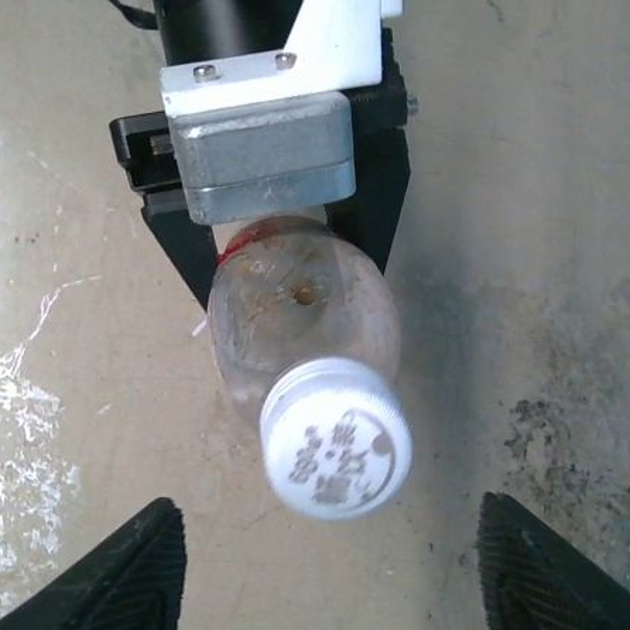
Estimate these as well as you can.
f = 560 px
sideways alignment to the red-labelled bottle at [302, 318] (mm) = 8 to the left
